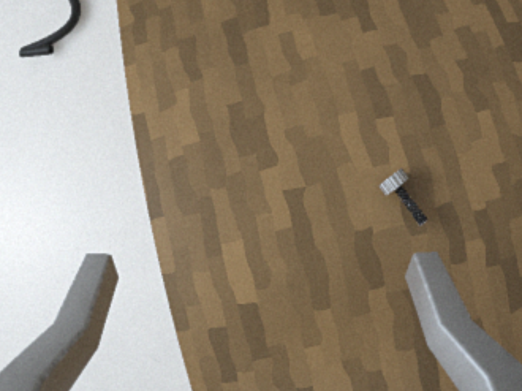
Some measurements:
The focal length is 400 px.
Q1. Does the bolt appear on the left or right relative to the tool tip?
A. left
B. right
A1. B.

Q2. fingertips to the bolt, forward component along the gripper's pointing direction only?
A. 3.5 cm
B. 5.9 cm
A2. B.

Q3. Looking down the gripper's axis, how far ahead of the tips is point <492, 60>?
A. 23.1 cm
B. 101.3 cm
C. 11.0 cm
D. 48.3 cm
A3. C.

